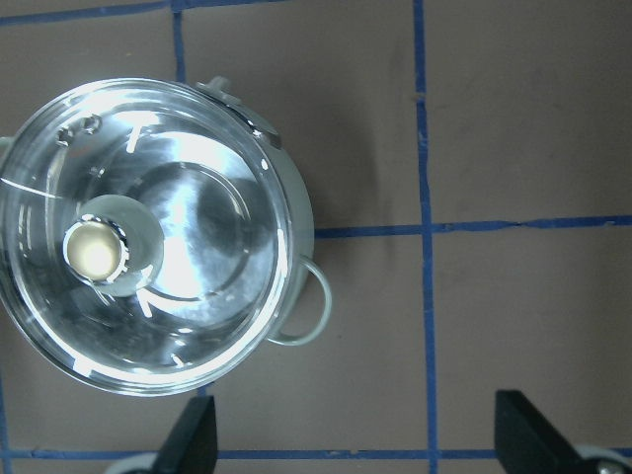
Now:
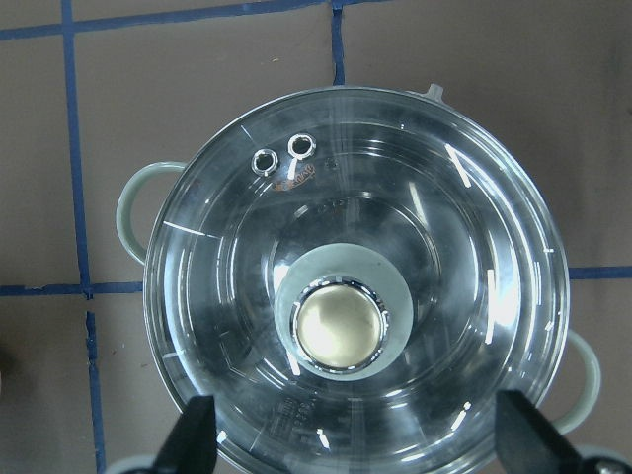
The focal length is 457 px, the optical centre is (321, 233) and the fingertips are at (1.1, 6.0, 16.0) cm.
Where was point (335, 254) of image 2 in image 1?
[105, 202]
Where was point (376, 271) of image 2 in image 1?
[135, 215]
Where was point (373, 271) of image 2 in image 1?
[132, 215]
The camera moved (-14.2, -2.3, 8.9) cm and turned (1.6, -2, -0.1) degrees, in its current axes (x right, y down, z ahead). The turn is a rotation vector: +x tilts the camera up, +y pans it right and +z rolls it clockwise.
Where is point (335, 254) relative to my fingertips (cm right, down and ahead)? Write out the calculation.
In image 1: (105, 202)
Lens distortion: small
With the camera's turn undone = (105, 202) rotated by (-1.6, 2, 0.1) degrees = (125, 215)
Shift in x = 125 - 335 = -210 px
Pixels from centre = 125 - 321 = -196 px
Depth = (focal length * move right - pixels from centre * move ahead) / shift = (457 * (-14.2) - (-196) * 8.9) / (-210) = (-6489.4 - (-1744.4)) / (-210) = -4745 / (-210) = 22.6 cm
Right of the camera = (x - centre x) * depth / focal length = (335 - 321) * 22.6 / 457 = 0.7 cm
Down from the camera = (y - centre y) * depth / focal length = (254 - 233) * 22.6 / 457 = 1.0 cm
From the fingertips = (right, down, depth) - fingertips = (0.7, 1.0, 22.6) - (1.1, 6.0, 16.0) = (-0.4, -5.0, 6.6) cm
Between the fingers? no
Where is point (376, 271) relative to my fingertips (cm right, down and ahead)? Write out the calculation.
In image 1: (135, 215)
Lens distortion: small
With the camera's turn undone = (135, 215) rotated by (-1.6, 2, 0.1) degrees = (153, 228)
Shift in x = 153 - 376 = -223 px
Pixels from centre = 153 - 321 = -168 px
Depth = (focal length * move right - pixels from centre * move ahead) / shift = (457 * (-14.2) - (-168) * 8.9) / (-223) = (-6489.4 - (-1495.2)) / (-223) = -4994.2 / (-223) = 22.4 cm
Right of the camera = (x - centre x) * depth / focal length = (376 - 321) * 22.4 / 457 = 2.7 cm
Down from the camera = (y - centre y) * depth / focal length = (271 - 233) * 22.4 / 457 = 1.9 cm
From the fingertips = (right, down, depth) - fingertips = (2.7, 1.9, 22.4) - (1.1, 6.0, 16.0) = (1.6, -4.1, 6.4) cm
Between the fingers? no
